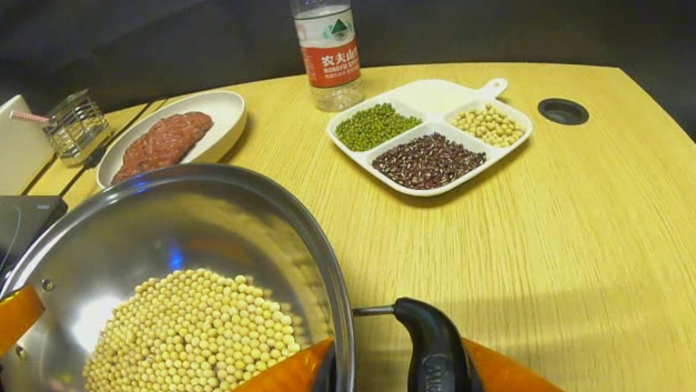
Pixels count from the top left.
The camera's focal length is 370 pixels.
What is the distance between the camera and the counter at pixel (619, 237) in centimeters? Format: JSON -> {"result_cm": 18.9}
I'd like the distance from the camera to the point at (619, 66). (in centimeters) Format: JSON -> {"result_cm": 36.6}
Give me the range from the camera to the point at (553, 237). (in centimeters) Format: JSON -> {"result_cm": 20.5}
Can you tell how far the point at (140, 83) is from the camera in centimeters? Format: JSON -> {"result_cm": 54.3}
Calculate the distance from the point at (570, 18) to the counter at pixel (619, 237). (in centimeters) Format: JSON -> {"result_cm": 35.3}
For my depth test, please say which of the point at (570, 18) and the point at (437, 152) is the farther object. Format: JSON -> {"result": "point at (570, 18)"}
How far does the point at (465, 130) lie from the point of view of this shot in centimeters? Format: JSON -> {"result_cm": 29.2}
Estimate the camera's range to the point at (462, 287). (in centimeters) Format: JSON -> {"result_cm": 19.5}
